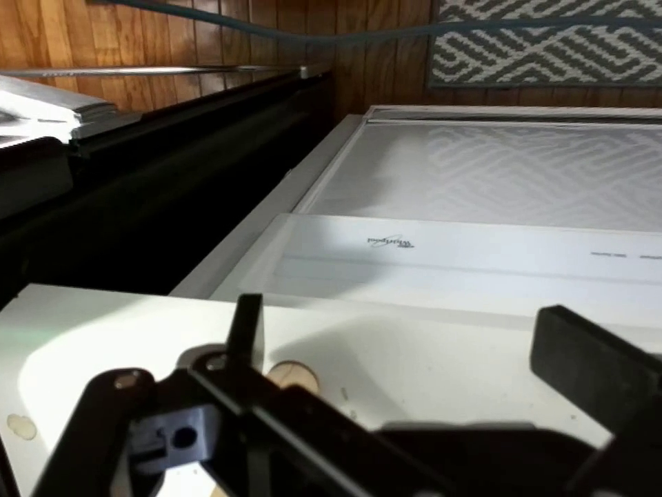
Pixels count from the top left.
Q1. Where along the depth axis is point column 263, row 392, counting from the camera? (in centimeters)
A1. roughly 9.8 centimeters

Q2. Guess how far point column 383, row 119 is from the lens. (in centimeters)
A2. roughly 81.9 centimeters

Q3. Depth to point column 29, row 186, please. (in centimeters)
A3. roughly 23.1 centimeters

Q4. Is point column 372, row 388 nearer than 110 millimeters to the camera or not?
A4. nope

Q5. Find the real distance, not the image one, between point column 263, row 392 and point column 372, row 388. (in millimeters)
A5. roughly 65 millimeters

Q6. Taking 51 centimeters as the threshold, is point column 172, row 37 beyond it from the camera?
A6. yep

